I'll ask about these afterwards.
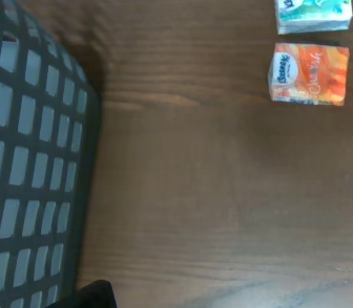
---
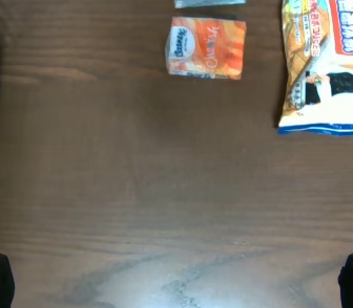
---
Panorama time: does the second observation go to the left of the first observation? No
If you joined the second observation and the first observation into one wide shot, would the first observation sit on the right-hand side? No
